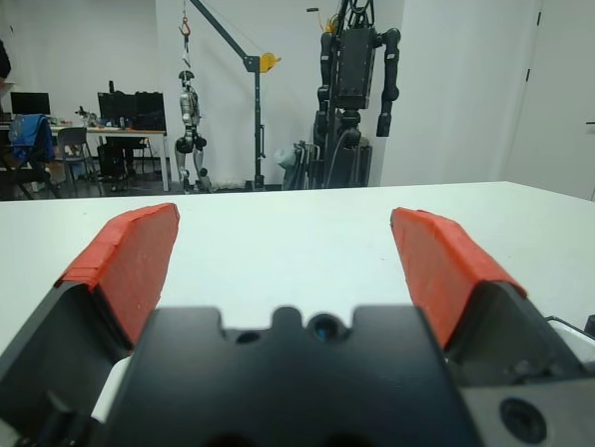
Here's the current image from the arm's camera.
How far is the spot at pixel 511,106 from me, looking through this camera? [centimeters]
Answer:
292.7 cm.
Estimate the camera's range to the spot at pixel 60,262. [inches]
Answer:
13.3 in.
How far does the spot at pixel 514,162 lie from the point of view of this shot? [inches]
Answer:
116.9 in.
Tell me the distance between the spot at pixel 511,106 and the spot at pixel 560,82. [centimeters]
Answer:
43.5 cm.
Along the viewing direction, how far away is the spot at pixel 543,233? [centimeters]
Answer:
50.1 cm.
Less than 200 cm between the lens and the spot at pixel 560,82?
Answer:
No.
